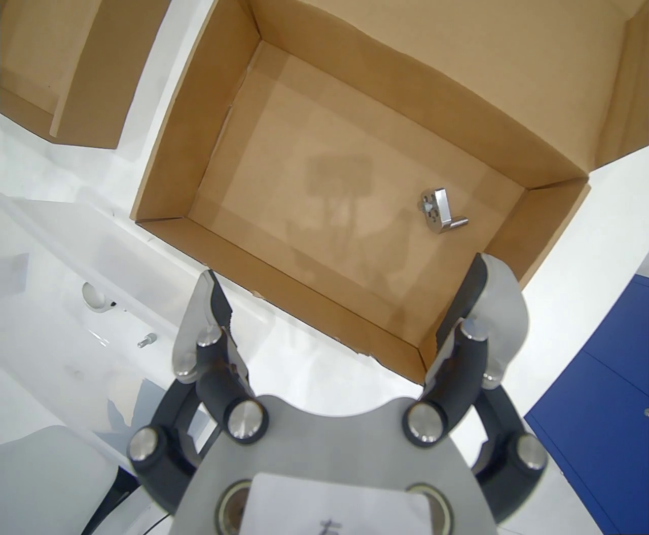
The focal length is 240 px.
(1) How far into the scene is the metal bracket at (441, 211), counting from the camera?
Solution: 8.8 inches.
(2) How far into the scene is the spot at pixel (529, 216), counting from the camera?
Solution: 8.6 inches.
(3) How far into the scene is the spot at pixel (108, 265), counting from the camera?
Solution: 8.2 inches.
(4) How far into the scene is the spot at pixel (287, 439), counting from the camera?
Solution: 2.2 inches.
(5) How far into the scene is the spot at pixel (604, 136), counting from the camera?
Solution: 6.9 inches.
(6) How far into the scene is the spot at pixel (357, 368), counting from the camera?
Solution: 11.5 inches.
